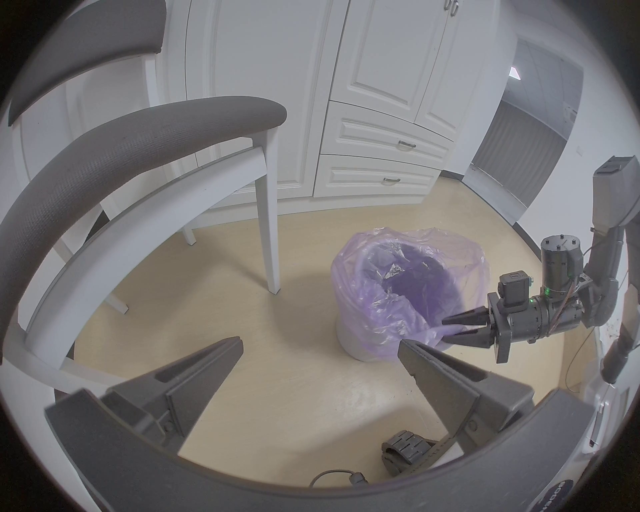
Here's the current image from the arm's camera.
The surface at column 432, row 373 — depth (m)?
0.055 m
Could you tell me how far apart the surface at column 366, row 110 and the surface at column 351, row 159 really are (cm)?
18.9 cm
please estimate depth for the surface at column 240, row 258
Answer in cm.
54.1 cm
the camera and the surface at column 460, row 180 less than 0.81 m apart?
No
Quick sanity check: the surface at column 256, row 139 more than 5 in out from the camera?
Yes
